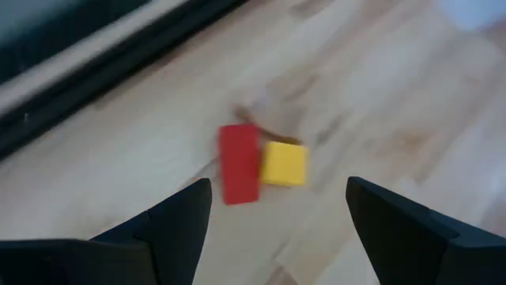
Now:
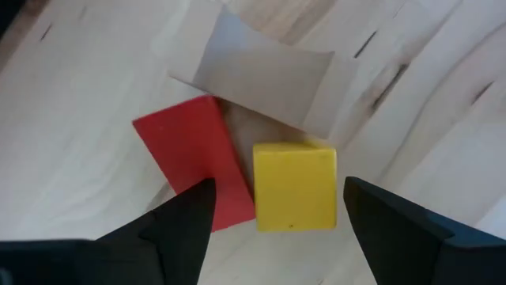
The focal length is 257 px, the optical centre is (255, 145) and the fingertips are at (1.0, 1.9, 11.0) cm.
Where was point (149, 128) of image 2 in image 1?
[226, 132]
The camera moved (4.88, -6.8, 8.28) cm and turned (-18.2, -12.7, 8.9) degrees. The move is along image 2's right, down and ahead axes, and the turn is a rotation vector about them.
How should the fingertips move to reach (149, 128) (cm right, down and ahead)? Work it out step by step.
In image 1: (226, 132)
Lens distortion: small
Corrected for the turn = (226, 132) rotated by (18.2, 12.7, -8.9) degrees = (275, 46)
Shift in x = 275 - 149 = 126 px
Pixels from centre = 275 - 255 = 20 px
Depth = (focal length * move right - pixels from centre * move ahead) / shift = (257 * 4.88 - 20 * 8.28) / 126 = (1254.16 - 165.6) / 126 = 1088.56 / 126 = 8.6 cm
Right of the camera = (x - centre x) * depth / focal length = (149 - 255) * 8.6 / 257 = -3.5 cm
Down from the camera = (y - centre y) * depth / focal length = (128 - 145) * 8.6 / 257 = -0.6 cm
From the fingertips = (right, down, depth) - fingertips = (-3.5, -0.6, 8.6) - (1.0, 1.9, 11.0) = (-4.5, -2.5, -2.4) cm
Between the fingers? no
